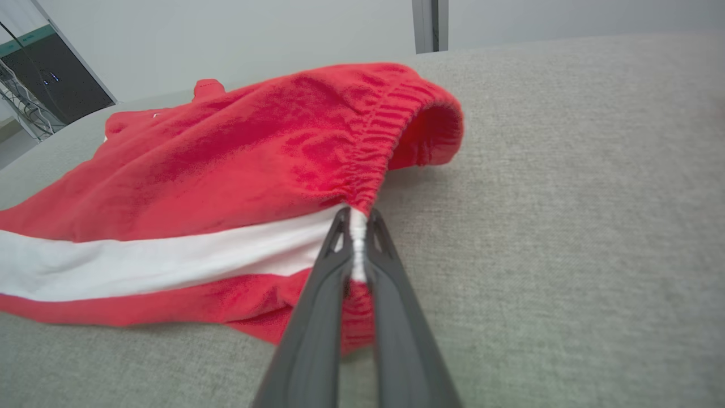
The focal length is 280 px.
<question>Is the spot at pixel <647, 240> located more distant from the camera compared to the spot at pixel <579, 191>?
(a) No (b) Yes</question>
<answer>(a) No</answer>
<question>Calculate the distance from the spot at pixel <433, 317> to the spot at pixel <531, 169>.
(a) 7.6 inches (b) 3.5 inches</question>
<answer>(b) 3.5 inches</answer>
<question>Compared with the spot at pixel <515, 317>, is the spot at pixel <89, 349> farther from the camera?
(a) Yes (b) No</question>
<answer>(a) Yes</answer>
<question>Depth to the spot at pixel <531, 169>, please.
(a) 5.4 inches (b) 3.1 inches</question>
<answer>(a) 5.4 inches</answer>
